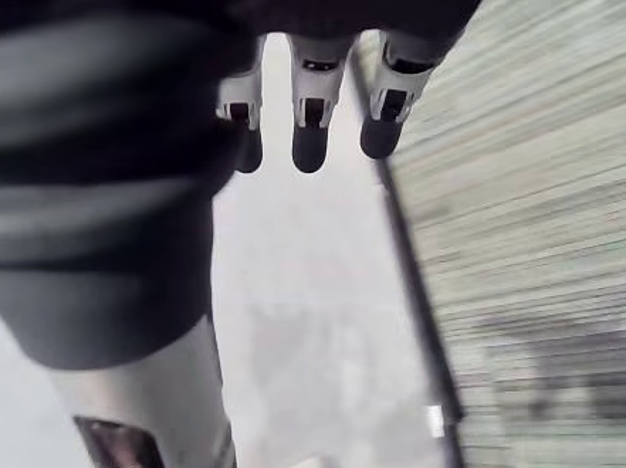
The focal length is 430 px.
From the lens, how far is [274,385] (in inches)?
17.69

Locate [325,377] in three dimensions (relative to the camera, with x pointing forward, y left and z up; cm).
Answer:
(53.2, -1.6, -18.1)

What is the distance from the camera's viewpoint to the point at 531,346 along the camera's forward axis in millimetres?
590

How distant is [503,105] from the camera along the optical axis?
638mm

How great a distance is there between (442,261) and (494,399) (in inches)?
7.97

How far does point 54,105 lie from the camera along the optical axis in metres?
0.040

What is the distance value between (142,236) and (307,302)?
0.519 m

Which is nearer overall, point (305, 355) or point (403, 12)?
point (403, 12)

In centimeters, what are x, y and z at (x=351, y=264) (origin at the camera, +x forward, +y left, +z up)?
(70.8, -6.2, -5.0)

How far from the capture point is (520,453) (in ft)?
1.913

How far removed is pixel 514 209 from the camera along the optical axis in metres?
0.617

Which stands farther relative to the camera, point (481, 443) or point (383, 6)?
point (481, 443)

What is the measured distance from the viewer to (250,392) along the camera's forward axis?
0.415 meters

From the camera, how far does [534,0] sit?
2.067 feet

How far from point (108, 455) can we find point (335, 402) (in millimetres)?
504

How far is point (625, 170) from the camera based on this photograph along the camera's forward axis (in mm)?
559

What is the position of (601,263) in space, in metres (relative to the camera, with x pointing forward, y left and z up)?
(0.561, -0.349, -0.037)

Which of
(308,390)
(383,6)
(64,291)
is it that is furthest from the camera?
(308,390)

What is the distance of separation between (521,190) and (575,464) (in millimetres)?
354

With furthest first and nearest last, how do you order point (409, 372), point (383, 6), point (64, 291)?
point (409, 372) → point (383, 6) → point (64, 291)

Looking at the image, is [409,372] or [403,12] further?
[409,372]

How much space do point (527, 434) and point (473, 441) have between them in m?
0.071

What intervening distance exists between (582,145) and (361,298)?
1.155 ft
